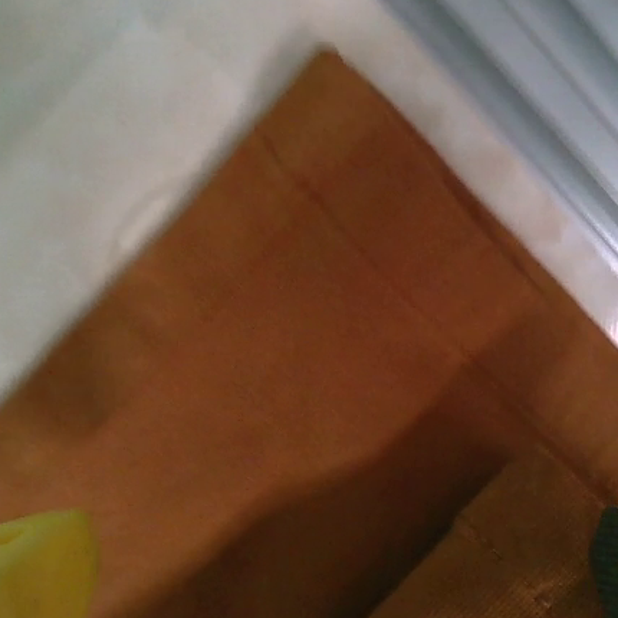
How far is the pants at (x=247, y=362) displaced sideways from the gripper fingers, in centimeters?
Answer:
2.0 centimeters left
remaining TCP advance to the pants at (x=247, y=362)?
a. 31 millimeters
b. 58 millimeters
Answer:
a
